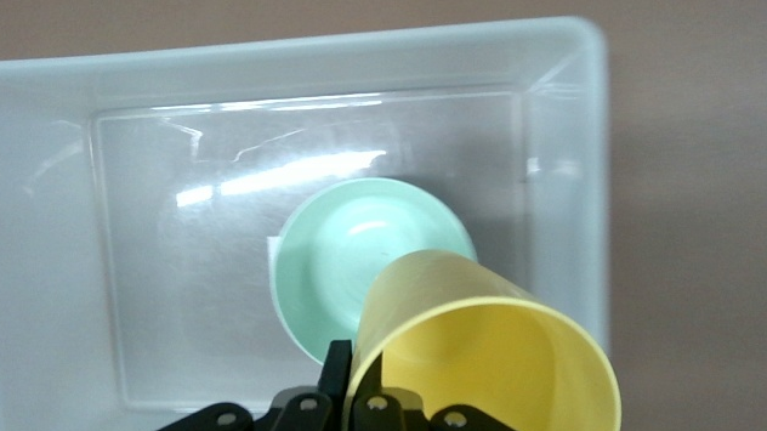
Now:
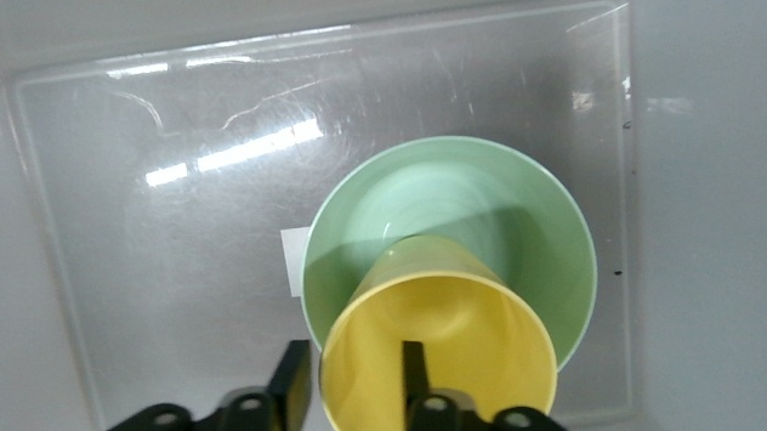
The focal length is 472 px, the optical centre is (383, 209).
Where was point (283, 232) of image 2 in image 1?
[269, 238]
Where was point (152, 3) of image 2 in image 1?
[195, 79]
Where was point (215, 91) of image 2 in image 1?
[231, 134]
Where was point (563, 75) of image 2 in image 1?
[476, 141]
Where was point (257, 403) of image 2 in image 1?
on the gripper
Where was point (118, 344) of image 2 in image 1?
[141, 311]
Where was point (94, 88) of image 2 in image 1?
[149, 125]
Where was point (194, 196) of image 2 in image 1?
[209, 206]
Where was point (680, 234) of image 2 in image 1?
[549, 261]
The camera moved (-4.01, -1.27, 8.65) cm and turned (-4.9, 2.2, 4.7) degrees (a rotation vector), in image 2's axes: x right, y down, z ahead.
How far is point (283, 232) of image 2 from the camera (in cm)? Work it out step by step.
Same point in image 1: (269, 238)
Lens distortion: small
Without the rotation = (269, 238) rotated by (4.9, -2.2, -4.7) degrees = (251, 208)
Parallax in x = 251 − 283 = -32 px
Pixels from centre = 251 − 383 = -132 px
Depth = (focal length × move right − pixels from centre × move ahead) ÷ parallax = (472 × (-4.01) − (-132) × 8.65) ÷ (-32) = (-1892.72 − (-1141.8)) ÷ (-32) = -750.92 ÷ (-32) = 23.5 cm
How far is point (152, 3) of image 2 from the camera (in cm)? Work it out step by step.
Same point in image 1: (195, 79)
Lens distortion: small
Without the rotation = (195, 79) rotated by (4.9, -2.2, -4.7) degrees = (156, 49)
Parallax in y = 49 − 3 = 46 px
Pixels from centre = 49 − 209 = -160 px
Depth = (focal length × move down − pixels from centre × move ahead) ÷ parallax = (472 × (-1.27) − (-160) × 8.65) ÷ 46 = (-599.44 − (-1384)) ÷ 46 = 784.56 ÷ 46 = 17.1 cm
